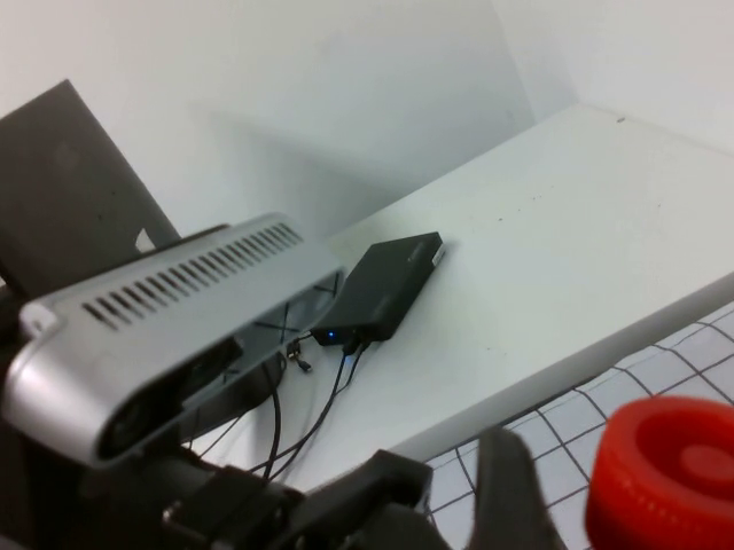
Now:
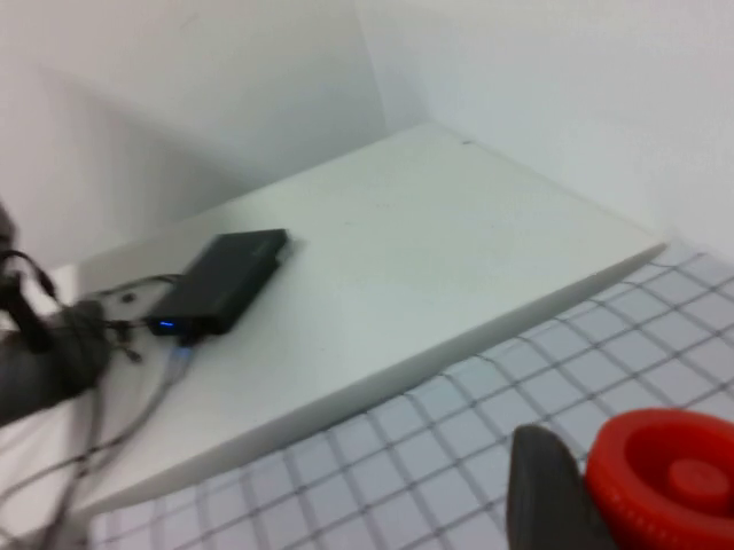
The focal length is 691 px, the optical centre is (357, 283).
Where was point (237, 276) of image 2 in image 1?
[394, 283]
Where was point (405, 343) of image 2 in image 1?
[571, 337]
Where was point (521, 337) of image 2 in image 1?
[702, 322]
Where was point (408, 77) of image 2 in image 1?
[551, 62]
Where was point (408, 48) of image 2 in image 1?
[549, 33]
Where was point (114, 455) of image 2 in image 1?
[295, 460]
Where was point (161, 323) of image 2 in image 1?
[327, 334]
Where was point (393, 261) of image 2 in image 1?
[551, 254]
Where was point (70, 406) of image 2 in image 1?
[252, 415]
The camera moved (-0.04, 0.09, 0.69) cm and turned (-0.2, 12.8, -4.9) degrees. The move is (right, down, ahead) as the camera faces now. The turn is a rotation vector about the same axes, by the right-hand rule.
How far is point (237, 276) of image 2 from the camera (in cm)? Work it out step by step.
In image 1: (394, 283)
Lens distortion: small
Corrected for the turn = (394, 283) rotated by (0.2, -12.8, 4.9) degrees = (239, 277)
Parallax in x = 239 - 237 = 2 px, too small to triangulate
Estimated depth ≈ 83.8 cm
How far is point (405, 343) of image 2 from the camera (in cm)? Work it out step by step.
In image 1: (571, 337)
Lens distortion: small
Corrected for the turn = (571, 337) rotated by (0.2, -12.8, 4.9) degrees = (405, 343)
Parallax in x = 405 - 405 = 0 px, too small to triangulate
Estimated depth ≈ 67.1 cm
